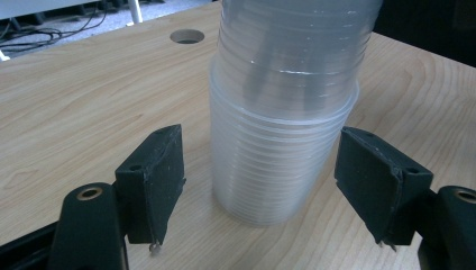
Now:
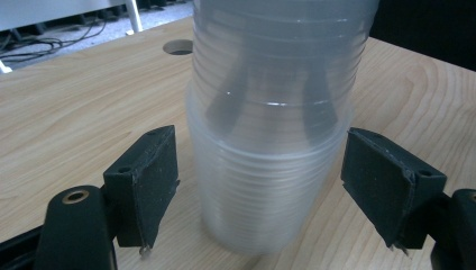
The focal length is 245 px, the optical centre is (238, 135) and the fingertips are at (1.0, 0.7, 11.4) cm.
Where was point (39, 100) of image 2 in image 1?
[52, 83]
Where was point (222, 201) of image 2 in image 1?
[237, 168]
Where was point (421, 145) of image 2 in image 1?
[417, 132]
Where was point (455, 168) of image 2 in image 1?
[448, 154]
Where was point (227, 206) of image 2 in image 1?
[240, 172]
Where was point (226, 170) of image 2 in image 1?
[243, 136]
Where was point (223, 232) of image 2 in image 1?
[234, 202]
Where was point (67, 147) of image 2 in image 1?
[82, 127]
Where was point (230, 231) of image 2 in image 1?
[241, 200]
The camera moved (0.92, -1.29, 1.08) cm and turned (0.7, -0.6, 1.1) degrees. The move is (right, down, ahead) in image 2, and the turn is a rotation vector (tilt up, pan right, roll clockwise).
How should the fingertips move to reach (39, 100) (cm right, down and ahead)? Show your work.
In image 1: (52, 83)
Lens distortion: small
Without the rotation = (52, 83) rotated by (-0.7, 0.6, -1.1) degrees = (56, 90)
Shift in x = 56 - 39 = 17 px
Pixels from centre = 56 - 238 = -182 px
Depth = (focal length · move right - pixels from centre · move ahead) / shift = (245 · 0.92 - (-182) · 1.08) / 17 = (225.4 - (-196.56)) / 17 = 421.96 / 17 = 24.8 cm
Right of the camera ≈ -20.3 cm
Down from the camera ≈ -3.6 cm
From the fingertips = (right, down, depth) - fingertips = (-20.3, -3.6, 24.8) - (1.0, 0.7, 11.4) = (-21.3, -4.3, 13.4) cm
If I closed now, would that point be between the fingertips? no
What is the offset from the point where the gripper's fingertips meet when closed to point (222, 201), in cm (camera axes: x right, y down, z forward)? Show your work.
In image 1: (237, 168)
Lens distortion: small
Without the rotation = (237, 168) rotated by (-0.7, 0.6, -1.1) degrees = (240, 171)
Shift in y = 171 - 201 = -30 px
Pixels from centre = 171 - 135 = 36 px
Depth = (focal length · move down - pixels from centre · move ahead) / shift = (245 · (-1.29) - 36 · 1.08) / (-30) = (-316.05 - 38.88) / (-30) = -354.93 / (-30) = 11.8 cm
Right of the camera = (x - centre x) · depth / focal length = (222 - 238) · 11.8 / 245 = -0.8 cm
Down from the camera = (y - centre y) · depth / focal length = (201 - 135) · 11.8 / 245 = 3.2 cm
From the fingertips = (right, down, depth) - fingertips = (-0.8, 3.2, 11.8) - (1.0, 0.7, 11.4) = (-1.8, 2.5, 0.4) cm
If I closed now, would that point be between the fingertips? no
